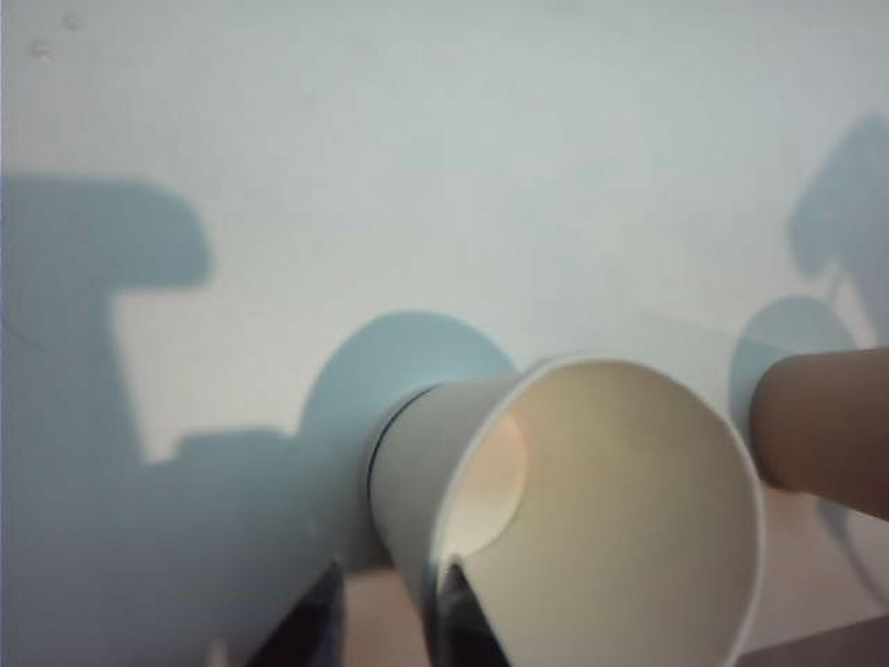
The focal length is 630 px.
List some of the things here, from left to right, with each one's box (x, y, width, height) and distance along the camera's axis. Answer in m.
1. white paper cup: [368, 356, 396, 311], 0.169 m
2. brown cup: [750, 349, 139, 171], 0.215 m

